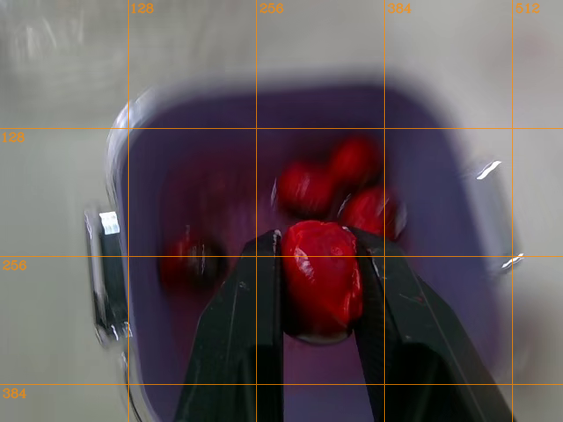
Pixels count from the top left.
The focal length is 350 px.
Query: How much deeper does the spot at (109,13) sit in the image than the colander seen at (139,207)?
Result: ~8.9 centimetres
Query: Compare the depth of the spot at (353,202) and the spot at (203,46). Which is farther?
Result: The spot at (203,46)
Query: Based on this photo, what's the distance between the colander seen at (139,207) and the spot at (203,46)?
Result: ~14.5 centimetres
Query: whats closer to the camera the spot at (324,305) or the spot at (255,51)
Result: The spot at (324,305)
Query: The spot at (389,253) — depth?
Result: ~7.5 centimetres
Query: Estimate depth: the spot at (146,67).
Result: ~22.8 centimetres
